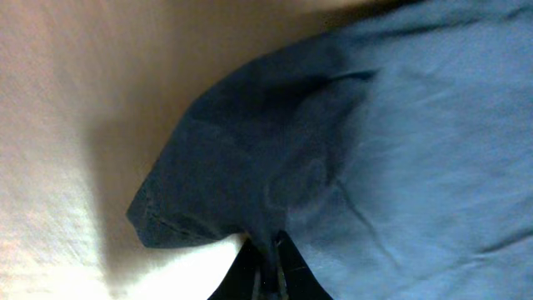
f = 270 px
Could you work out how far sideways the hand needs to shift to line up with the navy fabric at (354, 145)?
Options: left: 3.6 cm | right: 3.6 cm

right: 3.6 cm

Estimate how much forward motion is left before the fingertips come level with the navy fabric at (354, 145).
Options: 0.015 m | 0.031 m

0.031 m

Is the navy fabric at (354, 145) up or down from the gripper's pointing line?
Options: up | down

up

